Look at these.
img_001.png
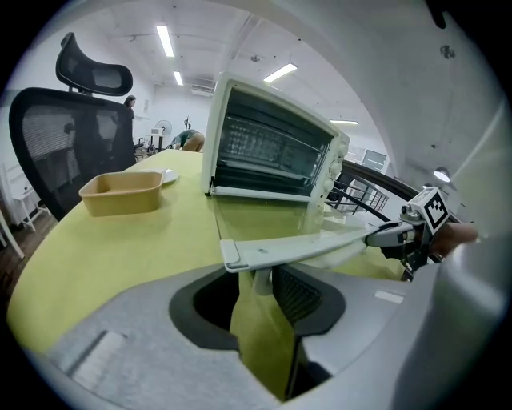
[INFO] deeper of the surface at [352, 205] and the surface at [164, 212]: The surface at [352, 205].
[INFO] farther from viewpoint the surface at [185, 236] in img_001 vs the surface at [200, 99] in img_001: The surface at [200, 99] in img_001.
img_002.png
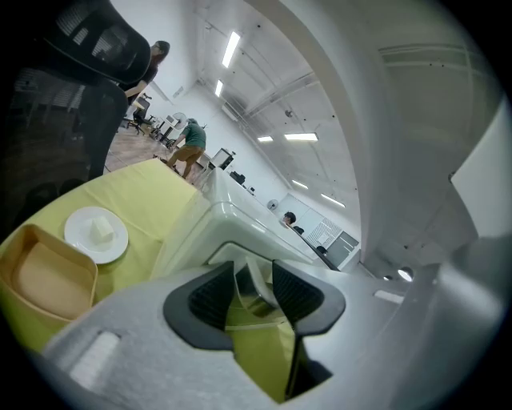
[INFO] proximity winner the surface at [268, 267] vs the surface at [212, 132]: The surface at [268, 267].
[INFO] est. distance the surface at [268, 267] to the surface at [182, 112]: 602.7cm.
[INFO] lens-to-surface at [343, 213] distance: 454.0cm.
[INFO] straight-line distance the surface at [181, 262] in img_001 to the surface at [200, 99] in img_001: 647.6cm.
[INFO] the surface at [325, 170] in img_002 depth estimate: 376.4cm.
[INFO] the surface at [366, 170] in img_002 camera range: 121.1cm.
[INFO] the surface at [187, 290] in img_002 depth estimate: 6.0cm.
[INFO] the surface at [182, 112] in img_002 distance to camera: 375.5cm.
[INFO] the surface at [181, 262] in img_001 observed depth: 13.0cm.
